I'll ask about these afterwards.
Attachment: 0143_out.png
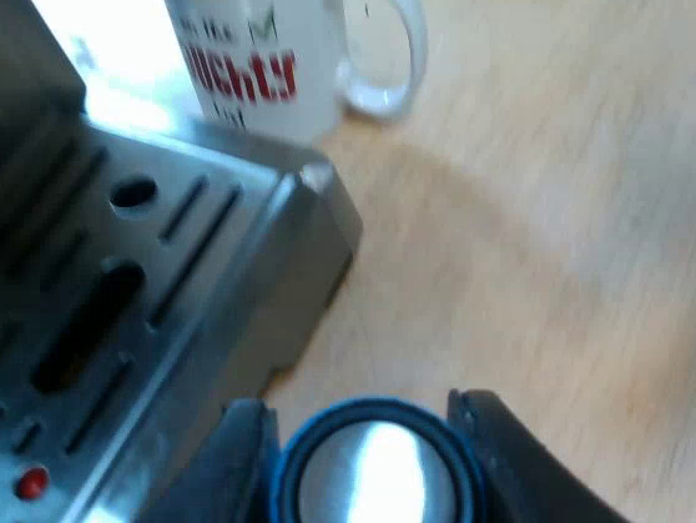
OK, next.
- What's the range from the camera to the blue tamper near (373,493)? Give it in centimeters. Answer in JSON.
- {"answer_cm": 8.8}
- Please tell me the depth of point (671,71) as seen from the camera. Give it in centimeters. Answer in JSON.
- {"answer_cm": 38.8}
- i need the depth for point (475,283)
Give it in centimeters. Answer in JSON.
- {"answer_cm": 32.6}
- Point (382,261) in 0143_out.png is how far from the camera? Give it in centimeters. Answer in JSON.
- {"answer_cm": 33.8}
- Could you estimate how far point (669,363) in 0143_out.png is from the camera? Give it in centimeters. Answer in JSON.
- {"answer_cm": 29.4}
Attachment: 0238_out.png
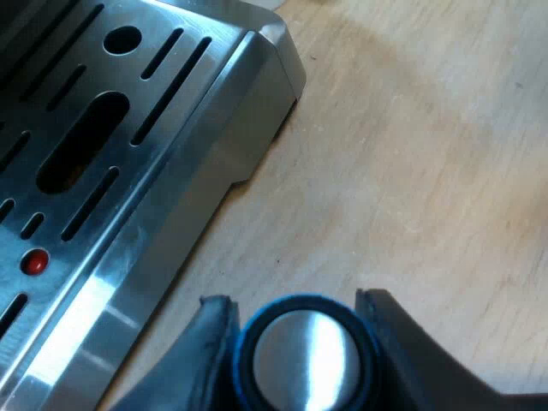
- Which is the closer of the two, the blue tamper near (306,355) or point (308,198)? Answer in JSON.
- {"answer": "blue tamper near (306,355)"}
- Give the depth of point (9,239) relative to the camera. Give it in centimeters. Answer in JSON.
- {"answer_cm": 20.7}
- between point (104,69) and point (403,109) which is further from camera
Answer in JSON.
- {"answer": "point (403,109)"}
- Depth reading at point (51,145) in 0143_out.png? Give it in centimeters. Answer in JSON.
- {"answer_cm": 31.9}
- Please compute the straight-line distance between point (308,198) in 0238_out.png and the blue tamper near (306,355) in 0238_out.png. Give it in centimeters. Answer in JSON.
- {"answer_cm": 18.4}
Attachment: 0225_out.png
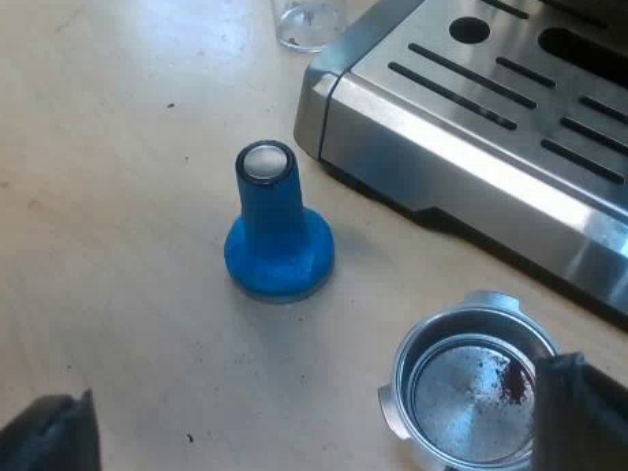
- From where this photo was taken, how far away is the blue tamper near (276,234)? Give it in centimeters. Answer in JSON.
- {"answer_cm": 35.4}
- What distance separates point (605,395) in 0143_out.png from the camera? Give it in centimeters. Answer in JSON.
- {"answer_cm": 28.9}
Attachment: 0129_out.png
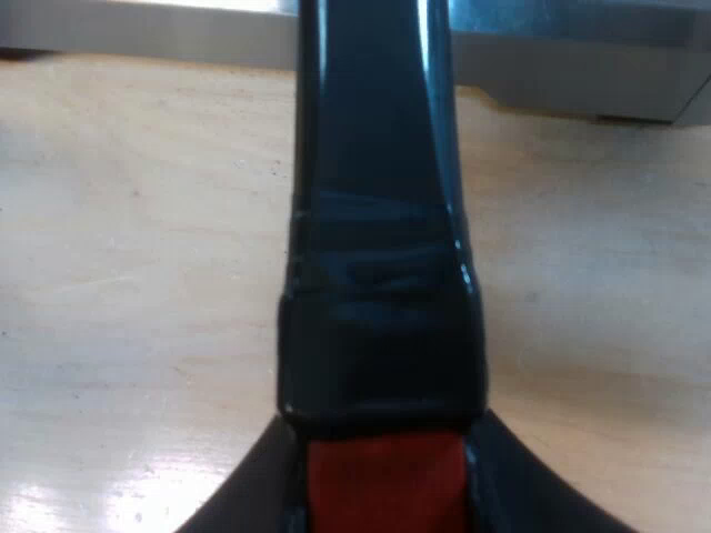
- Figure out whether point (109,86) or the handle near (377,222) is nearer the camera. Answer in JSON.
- {"answer": "handle near (377,222)"}
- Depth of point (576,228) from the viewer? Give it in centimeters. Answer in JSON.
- {"answer_cm": 24.2}
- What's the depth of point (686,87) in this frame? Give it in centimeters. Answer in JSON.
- {"answer_cm": 20.0}
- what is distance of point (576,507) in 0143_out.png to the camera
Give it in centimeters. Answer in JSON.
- {"answer_cm": 8.1}
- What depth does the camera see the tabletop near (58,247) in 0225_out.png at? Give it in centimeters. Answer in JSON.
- {"answer_cm": 40.1}
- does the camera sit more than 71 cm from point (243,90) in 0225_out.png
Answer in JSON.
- {"answer": false}
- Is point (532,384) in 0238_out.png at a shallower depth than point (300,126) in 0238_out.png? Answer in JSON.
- {"answer": true}
